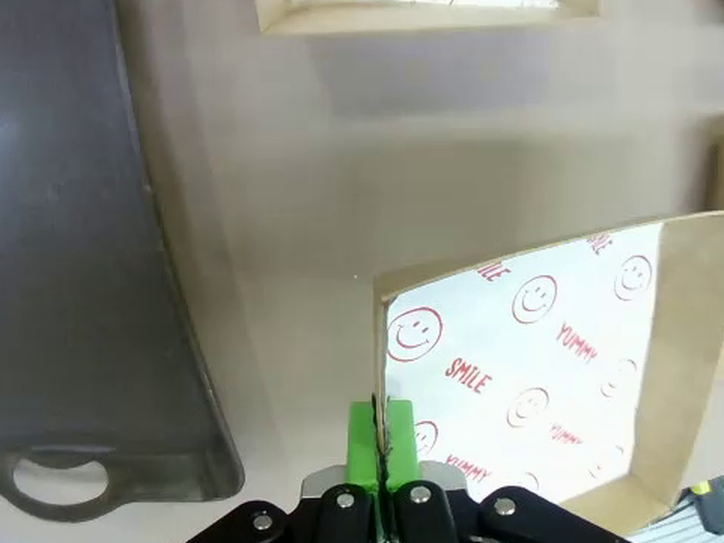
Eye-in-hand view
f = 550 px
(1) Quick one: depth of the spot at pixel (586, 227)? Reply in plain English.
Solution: The distance between the lens and the spot at pixel (586, 227) is 26.0 cm.
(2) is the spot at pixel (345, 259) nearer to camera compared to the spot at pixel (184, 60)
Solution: No
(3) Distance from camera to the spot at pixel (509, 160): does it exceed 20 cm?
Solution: Yes
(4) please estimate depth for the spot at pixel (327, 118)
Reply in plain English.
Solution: As far as I can tell, the spot at pixel (327, 118) is 23.3 cm from the camera.
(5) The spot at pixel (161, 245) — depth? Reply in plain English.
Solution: Measured from the camera, the spot at pixel (161, 245) is 24.9 cm away.
